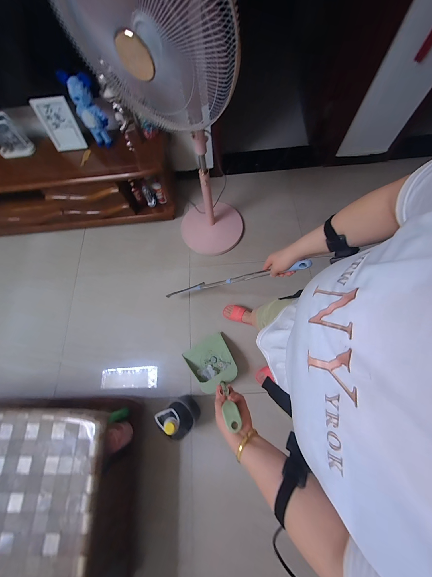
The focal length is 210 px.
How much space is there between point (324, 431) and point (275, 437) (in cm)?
98.0

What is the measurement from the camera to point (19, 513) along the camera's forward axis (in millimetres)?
703

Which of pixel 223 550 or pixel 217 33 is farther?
pixel 223 550

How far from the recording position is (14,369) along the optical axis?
1.293m

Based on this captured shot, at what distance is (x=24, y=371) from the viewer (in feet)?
4.222

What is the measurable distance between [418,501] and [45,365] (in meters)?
1.685

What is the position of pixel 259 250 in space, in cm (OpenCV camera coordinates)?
(29.7, -26.4, 146.4)

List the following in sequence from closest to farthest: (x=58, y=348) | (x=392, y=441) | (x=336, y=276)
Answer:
(x=392, y=441)
(x=336, y=276)
(x=58, y=348)

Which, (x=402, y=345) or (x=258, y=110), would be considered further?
(x=258, y=110)

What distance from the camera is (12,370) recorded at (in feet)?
4.246

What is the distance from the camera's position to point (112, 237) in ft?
5.299

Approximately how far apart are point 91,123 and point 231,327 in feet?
4.807

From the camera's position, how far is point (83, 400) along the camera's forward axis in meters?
1.102

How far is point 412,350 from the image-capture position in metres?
0.167

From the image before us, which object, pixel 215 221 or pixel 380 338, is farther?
pixel 215 221

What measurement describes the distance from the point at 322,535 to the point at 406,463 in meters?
0.233

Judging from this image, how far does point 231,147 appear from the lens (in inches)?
74.20

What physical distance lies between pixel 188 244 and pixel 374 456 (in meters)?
1.440

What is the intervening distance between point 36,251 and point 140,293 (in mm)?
810

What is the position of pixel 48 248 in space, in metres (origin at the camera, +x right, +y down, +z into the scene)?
(-1.242, -0.296, 1.572)

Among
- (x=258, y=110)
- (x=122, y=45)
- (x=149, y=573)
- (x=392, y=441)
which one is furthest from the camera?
(x=258, y=110)

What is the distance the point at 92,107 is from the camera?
116.5cm

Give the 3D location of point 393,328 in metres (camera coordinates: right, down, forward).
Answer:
(0.152, 0.034, 0.182)
